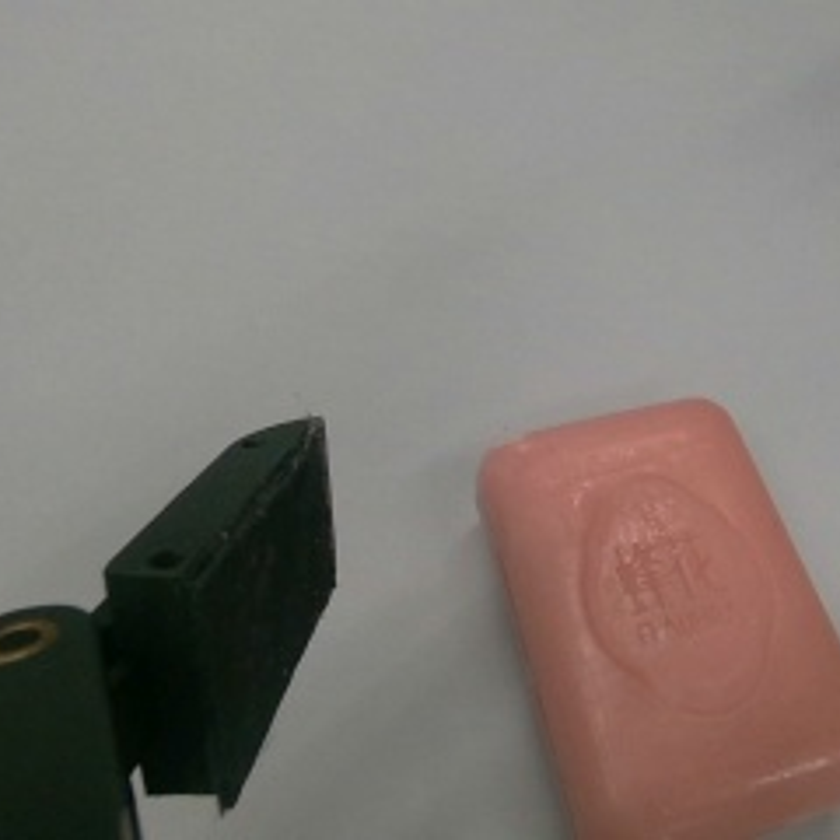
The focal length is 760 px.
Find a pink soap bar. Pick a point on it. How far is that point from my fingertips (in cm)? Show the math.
Where the fingertips would meet: pixel (583, 470), depth ~ 11.4 cm
Pink soap bar: pixel (715, 733), depth ~ 12.1 cm
Forward = object depth - fingertip depth = 12.1 - 11.4 = 0.7 cm
Right of the fingertips ~ 2.2 cm
Down from the fingertips ~ 4.3 cm
Total distance = sqrt(forward**2 + right**2 + down**2) = sqrt(0.7**2 + 2.2**2 + 4.3**2) = 4.9 cm
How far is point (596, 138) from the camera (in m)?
0.234
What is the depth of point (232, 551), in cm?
7.2
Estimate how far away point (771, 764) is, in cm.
11.9
